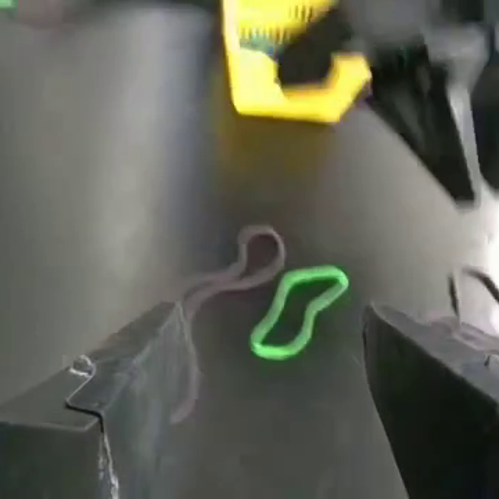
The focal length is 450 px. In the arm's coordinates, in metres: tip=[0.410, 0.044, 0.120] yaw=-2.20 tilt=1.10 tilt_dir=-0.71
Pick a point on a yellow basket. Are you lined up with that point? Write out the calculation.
Yellow basket: at (262, 22)
Spot straight below the gripper: (218, 479)
Offset right in the image ≈ 0.025 m
Offset up in the image ≈ 0.393 m
Image right, in the arm's axes = (cos(yaw), sin(yaw)) = (cos(-2.20), sin(-2.20)) = (-0.589, -0.808)
Image up, in the arm's axes = (-sin(yaw), cos(yaw)) = (0.808, -0.589)
Move = offset right * image right + offset up * image up = 0.025 * (-0.589, -0.808) + 0.393 * (0.808, -0.589) = (0.303, -0.252) m
Target = tip + move = (0.410, 0.044) + (0.303, -0.252) = (0.713, -0.208) m
Length of the move = sqrt(0.303^2 + (-0.252)^2) = 0.394 m
Lined up (within 0.02 m)? 0.394 >= 0.02, so no
